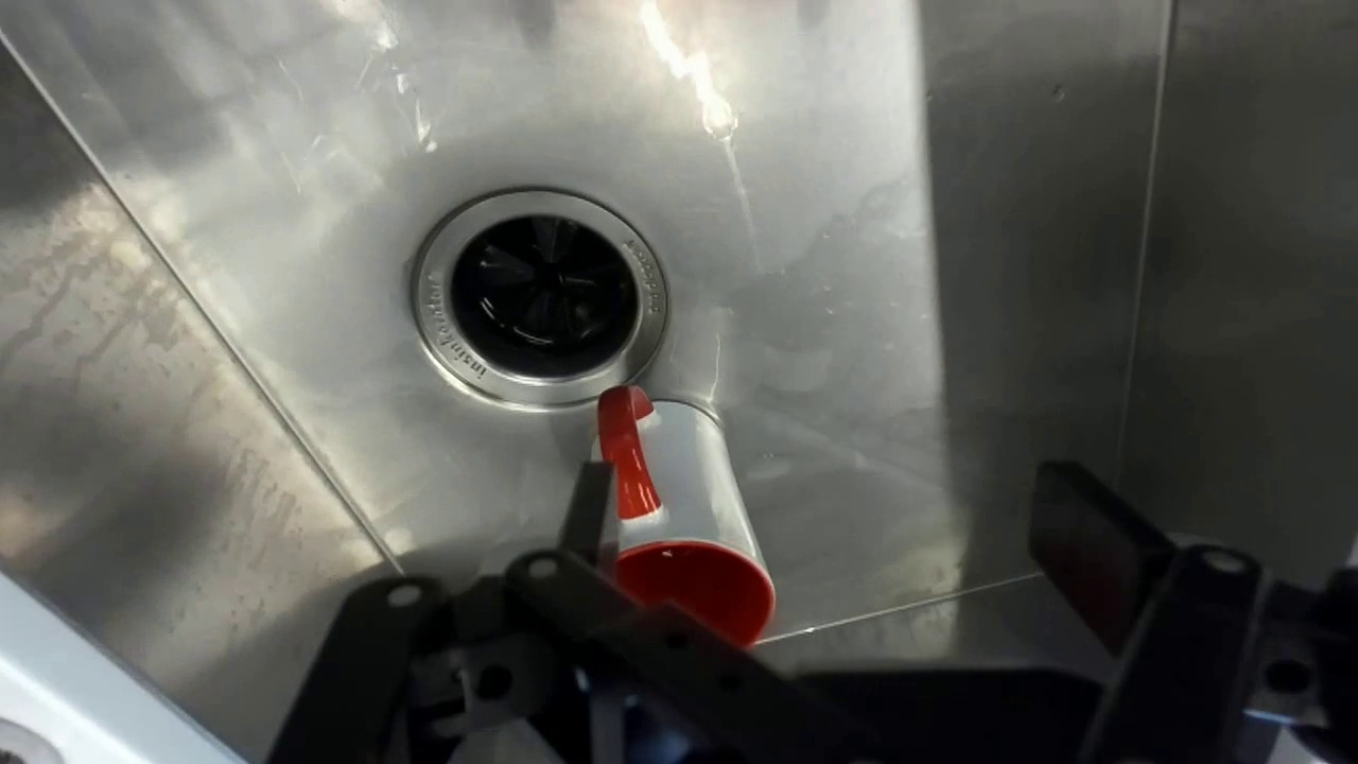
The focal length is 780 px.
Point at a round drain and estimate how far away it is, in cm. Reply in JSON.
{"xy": [539, 284], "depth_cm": 37.6}
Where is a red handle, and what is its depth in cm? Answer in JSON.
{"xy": [624, 404], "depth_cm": 32.6}
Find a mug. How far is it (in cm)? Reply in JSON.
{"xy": [691, 560], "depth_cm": 33.8}
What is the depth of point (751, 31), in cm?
29.7
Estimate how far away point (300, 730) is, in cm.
8.4
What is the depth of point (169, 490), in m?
0.30
